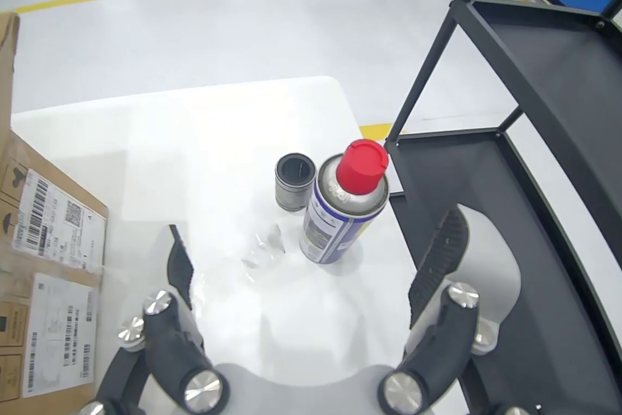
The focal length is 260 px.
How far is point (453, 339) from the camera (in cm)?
6.8
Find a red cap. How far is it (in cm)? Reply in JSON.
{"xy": [362, 167], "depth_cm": 18.2}
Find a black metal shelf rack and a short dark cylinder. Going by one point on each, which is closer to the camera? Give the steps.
Black metal shelf rack: at (580, 147), depth ≈ 26.7 cm
Short dark cylinder: at (295, 182), depth ≈ 31.5 cm
Depths: 26.7 < 31.5
Answer: black metal shelf rack
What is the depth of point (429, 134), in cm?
72.0
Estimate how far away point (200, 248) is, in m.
0.338
